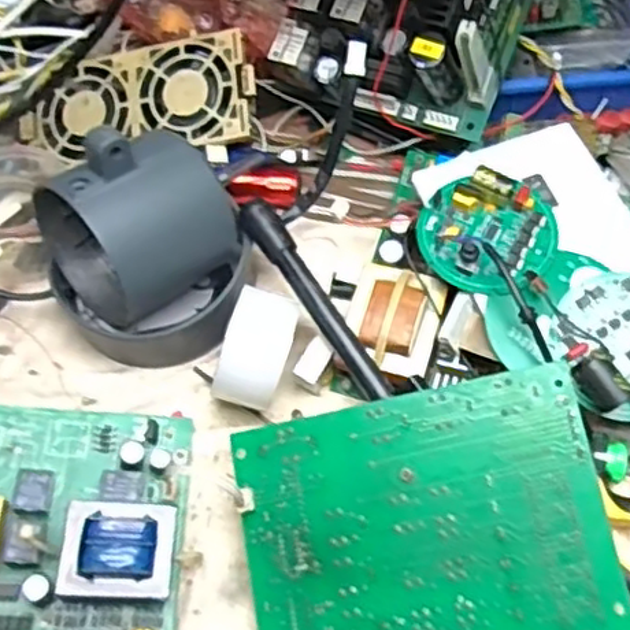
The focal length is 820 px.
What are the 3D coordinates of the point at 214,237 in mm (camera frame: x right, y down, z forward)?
(-53, -41, 435)

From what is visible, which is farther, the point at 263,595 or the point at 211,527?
the point at 211,527

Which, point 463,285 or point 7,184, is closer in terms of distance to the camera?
point 463,285

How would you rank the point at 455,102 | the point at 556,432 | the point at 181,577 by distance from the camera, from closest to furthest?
the point at 556,432 → the point at 181,577 → the point at 455,102

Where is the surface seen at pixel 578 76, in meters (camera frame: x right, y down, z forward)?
(0.158, -0.143, 0.475)

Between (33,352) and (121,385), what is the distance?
56 millimetres

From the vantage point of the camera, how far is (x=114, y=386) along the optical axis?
452mm

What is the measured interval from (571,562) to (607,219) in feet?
0.596

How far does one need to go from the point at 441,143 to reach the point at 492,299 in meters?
0.135

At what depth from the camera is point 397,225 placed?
448 millimetres

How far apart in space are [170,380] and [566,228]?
0.228 m

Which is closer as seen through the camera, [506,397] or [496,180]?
[506,397]

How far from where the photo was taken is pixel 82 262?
17.56 inches

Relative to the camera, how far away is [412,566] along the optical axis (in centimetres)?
36.2

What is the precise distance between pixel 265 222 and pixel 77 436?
5.66 inches

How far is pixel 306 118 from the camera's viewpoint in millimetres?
536

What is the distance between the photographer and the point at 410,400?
0.376 meters

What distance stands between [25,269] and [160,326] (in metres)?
0.108

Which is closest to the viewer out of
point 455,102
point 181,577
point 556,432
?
point 556,432

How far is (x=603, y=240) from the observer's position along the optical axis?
0.421m

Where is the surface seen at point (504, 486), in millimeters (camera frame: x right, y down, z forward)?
(83, 75, 358)

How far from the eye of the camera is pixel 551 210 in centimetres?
42.5

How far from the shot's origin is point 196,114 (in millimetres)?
473
